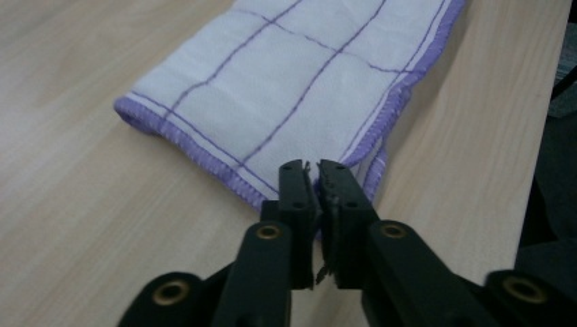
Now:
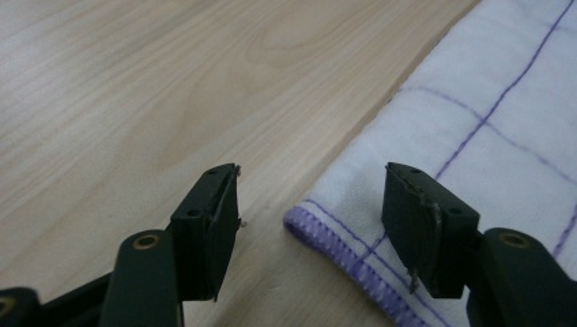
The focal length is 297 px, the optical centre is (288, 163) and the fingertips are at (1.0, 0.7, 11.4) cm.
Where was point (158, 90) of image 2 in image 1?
[40, 56]
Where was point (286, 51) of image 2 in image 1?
[144, 15]
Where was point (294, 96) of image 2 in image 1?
[147, 43]
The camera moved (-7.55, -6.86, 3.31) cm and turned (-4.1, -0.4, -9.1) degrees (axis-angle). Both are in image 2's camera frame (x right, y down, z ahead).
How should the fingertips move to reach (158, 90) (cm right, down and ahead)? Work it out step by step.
Match in image 1: (40, 56)
Lens distortion: small
Corrected for the turn = (40, 56) rotated by (4.1, 0.4, 9.1) degrees = (57, -7)
Shift in x = 57 - 158 = -101 px
Pixels from centre = 57 - 288 = -231 px
Depth = (focal length * move right - pixels from centre * move ahead) / shift = (297 * (-7.55) - (-231) * 3.31) / (-101) = (-2242.35 - (-764.61)) / (-101) = -1477.74 / (-101) = 14.6 cm
Right of the camera = (x - centre x) * depth / focal length = (158 - 288) * 14.6 / 297 = -6.4 cm
Down from the camera = (y - centre y) * depth / focal length = (90 - 163) * 14.6 / 297 = -3.6 cm
Offset = (right, down, depth) - fingertips = (-6.4, -3.6, 14.6) - (1.0, 0.7, 11.4) = (-7.4, -4.3, 3.2) cm
If I closed now, would that point be between the fingertips? no
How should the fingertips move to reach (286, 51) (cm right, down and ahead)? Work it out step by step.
Match in image 1: (144, 15)
Lens distortion: small
Corrected for the turn = (144, 15) rotated by (4.1, 0.4, 9.1) degrees = (168, -34)
Shift in x = 168 - 286 = -118 px
Pixels from centre = 168 - 288 = -120 px
Depth = (focal length * move right - pixels from centre * move ahead) / shift = (297 * (-7.55) - (-120) * 3.31) / (-118) = (-2242.35 - (-397.2)) / (-118) = -1845.15 / (-118) = 15.6 cm
Right of the camera = (x - centre x) * depth / focal length = (286 - 288) * 15.6 / 297 = -0.1 cm
Down from the camera = (y - centre y) * depth / focal length = (51 - 163) * 15.6 / 297 = -5.9 cm
Offset = (right, down, depth) - fingertips = (-0.1, -5.9, 15.6) - (1.0, 0.7, 11.4) = (-1.1, -6.6, 4.2) cm
If I closed now, would that point be between the fingertips? no
